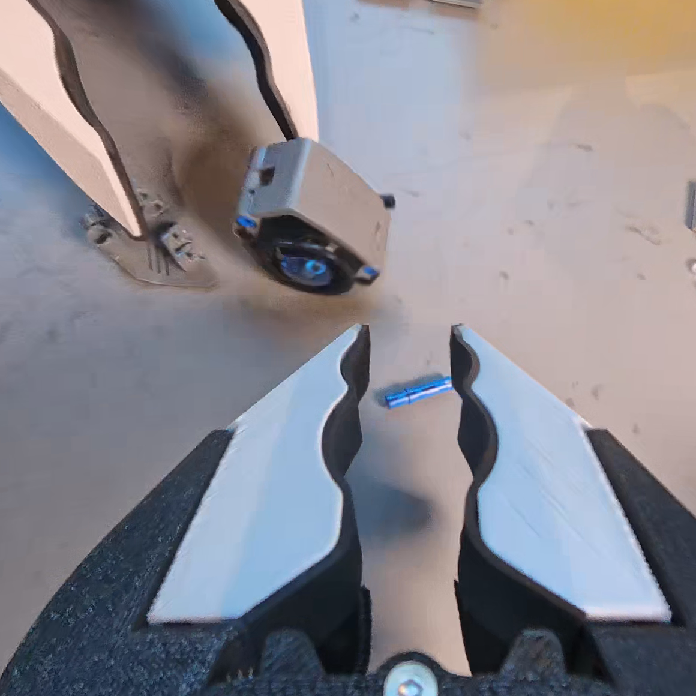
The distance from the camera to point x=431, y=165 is 196 mm.
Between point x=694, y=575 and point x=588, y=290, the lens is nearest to point x=694, y=575.
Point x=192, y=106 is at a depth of 197 mm.
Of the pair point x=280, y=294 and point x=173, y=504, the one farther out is point x=280, y=294.
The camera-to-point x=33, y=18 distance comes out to 129 mm.
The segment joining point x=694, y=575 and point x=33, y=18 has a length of 175 mm.
